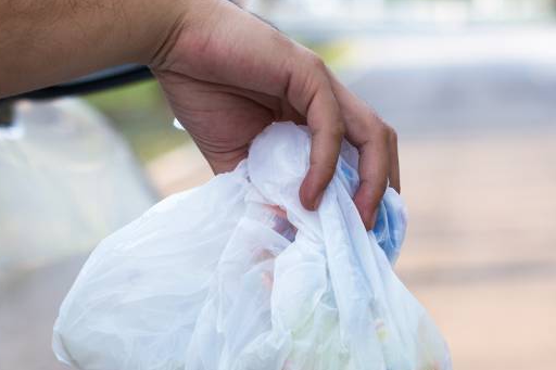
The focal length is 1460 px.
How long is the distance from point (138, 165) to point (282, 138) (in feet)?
4.20

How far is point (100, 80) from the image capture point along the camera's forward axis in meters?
2.09

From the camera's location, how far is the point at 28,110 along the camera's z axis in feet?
7.86

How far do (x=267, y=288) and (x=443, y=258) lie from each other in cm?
671

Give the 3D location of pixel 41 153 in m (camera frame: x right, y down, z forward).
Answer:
(-0.36, -0.05, 2.23)

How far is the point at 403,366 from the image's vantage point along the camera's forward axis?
4.60ft

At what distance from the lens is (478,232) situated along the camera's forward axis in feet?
29.4

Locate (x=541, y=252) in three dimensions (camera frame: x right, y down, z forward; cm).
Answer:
(148, 38, 828)

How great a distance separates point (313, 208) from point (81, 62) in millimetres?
275

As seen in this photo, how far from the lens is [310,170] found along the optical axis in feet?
4.84

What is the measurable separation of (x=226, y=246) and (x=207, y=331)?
0.32 ft

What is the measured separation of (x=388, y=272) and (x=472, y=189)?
9576 millimetres

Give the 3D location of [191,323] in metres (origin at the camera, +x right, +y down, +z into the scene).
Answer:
(-0.09, 0.14, 1.44)

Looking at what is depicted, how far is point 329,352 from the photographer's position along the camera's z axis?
53.9 inches

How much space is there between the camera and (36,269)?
1912 mm

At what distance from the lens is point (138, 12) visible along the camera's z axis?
57.7 inches

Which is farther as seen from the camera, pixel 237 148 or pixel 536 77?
pixel 536 77

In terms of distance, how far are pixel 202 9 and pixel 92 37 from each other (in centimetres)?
14

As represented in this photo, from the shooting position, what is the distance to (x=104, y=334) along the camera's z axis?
1457mm
